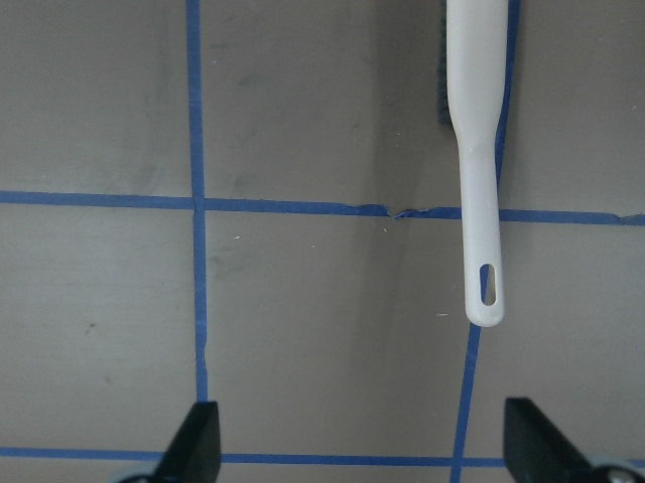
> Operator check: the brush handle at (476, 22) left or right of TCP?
Right.
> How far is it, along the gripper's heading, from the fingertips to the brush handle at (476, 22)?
0.153 m.
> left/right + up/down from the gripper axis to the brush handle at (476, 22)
0.084 m right and 0.185 m up.
